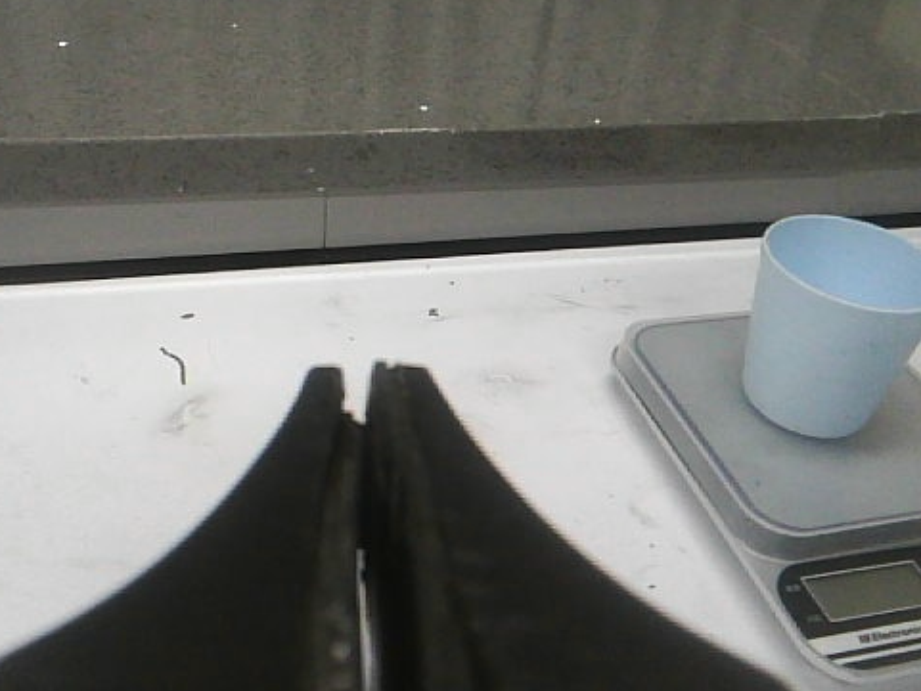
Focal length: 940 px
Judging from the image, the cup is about 99 mm long.
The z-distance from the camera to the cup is 403 mm.
